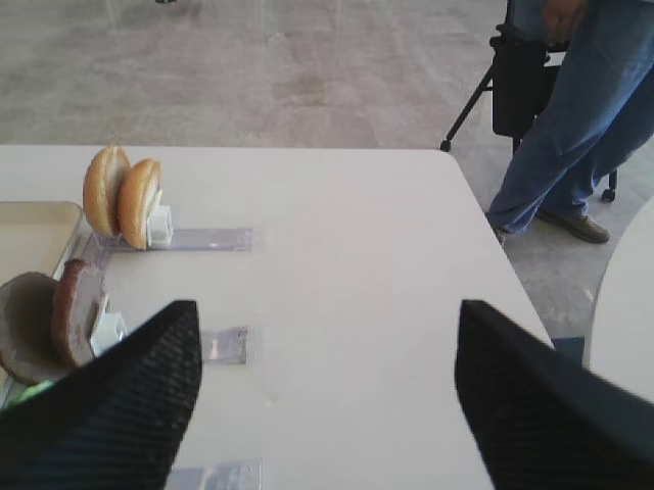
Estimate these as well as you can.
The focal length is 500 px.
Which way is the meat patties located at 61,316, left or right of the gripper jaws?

left

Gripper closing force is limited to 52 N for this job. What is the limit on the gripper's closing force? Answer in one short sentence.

The closing force is limited to 52 N.

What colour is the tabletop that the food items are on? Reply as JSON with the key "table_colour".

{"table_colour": "white"}

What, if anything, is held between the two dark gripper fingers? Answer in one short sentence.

The gripper isn't holding anything.

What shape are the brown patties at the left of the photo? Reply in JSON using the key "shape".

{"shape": "round"}

